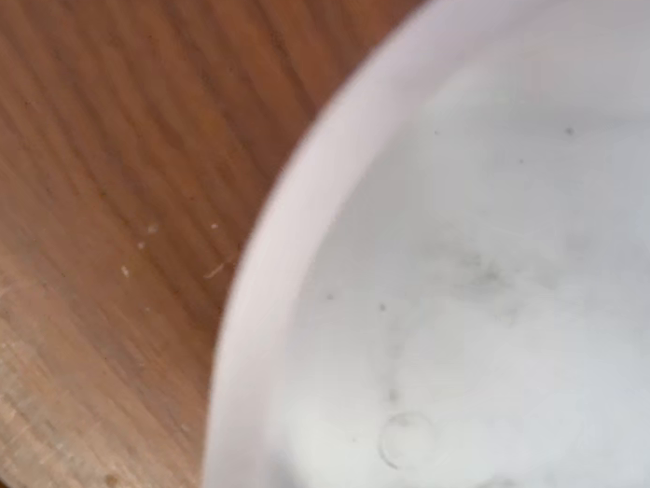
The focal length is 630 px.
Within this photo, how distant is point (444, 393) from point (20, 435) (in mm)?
88

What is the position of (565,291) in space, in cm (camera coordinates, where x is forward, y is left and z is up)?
(13.7, -4.6, -0.9)

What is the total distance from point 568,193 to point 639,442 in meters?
0.05

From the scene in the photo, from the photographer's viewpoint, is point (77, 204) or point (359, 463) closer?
point (77, 204)

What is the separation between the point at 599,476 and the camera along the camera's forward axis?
0.15 metres

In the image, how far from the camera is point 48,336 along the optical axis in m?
0.12

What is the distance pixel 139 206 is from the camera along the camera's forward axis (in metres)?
0.12

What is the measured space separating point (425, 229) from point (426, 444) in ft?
0.14

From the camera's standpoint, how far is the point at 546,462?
0.14 metres

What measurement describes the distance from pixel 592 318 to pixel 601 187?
0.97 inches

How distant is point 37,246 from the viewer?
4.48 inches

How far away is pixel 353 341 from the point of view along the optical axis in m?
0.13

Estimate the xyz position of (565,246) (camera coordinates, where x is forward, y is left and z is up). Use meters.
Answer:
(0.135, -0.045, -0.001)

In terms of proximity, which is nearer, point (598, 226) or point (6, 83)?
point (6, 83)

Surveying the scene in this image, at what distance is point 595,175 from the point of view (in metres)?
0.13

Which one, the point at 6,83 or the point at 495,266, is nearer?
the point at 6,83

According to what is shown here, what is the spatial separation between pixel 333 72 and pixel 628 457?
98 mm

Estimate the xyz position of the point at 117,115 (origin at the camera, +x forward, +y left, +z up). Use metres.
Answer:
(0.112, 0.039, 0.022)

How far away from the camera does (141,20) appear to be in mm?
110

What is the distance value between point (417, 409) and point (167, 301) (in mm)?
56

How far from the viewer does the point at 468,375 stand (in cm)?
13.7
